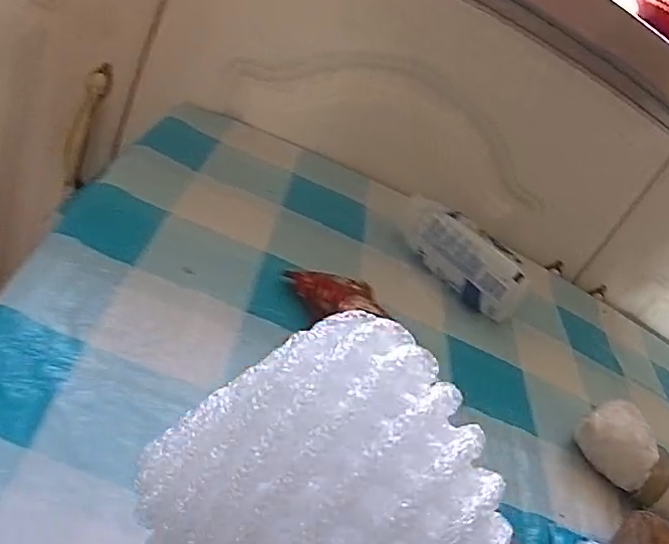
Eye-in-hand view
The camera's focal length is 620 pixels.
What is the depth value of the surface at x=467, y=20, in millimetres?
410 mm
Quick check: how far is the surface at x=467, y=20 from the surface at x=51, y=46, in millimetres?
309 mm
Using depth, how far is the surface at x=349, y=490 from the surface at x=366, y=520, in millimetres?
5 mm
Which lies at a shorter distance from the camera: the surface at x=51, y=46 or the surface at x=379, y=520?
the surface at x=379, y=520
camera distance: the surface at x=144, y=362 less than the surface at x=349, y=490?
no
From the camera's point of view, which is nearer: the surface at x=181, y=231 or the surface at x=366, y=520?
the surface at x=366, y=520
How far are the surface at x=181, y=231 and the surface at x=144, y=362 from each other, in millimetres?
99 mm
